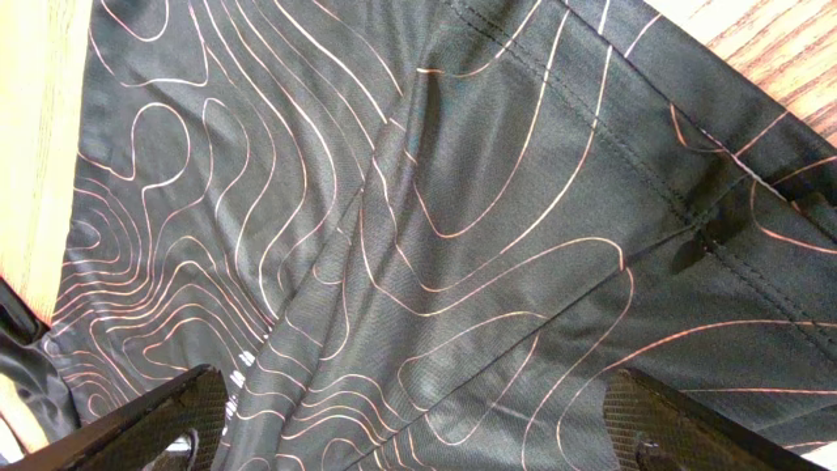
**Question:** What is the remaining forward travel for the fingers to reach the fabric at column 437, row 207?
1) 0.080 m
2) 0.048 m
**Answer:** 1

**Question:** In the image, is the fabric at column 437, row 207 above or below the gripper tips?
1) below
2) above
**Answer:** 2

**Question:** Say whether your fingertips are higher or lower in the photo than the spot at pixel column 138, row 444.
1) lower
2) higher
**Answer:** 2

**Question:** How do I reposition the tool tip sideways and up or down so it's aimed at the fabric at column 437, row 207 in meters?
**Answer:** right 0.008 m, up 0.013 m

